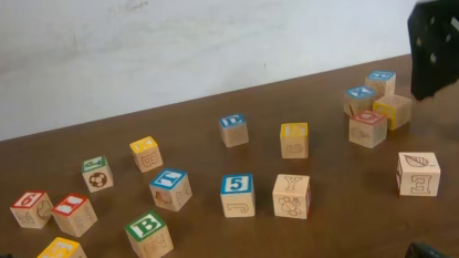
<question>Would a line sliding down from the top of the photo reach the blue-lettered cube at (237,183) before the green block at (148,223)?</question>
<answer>yes</answer>
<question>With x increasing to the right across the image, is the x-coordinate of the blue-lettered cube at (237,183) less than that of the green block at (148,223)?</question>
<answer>no</answer>
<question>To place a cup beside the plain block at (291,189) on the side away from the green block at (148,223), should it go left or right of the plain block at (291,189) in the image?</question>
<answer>right</answer>
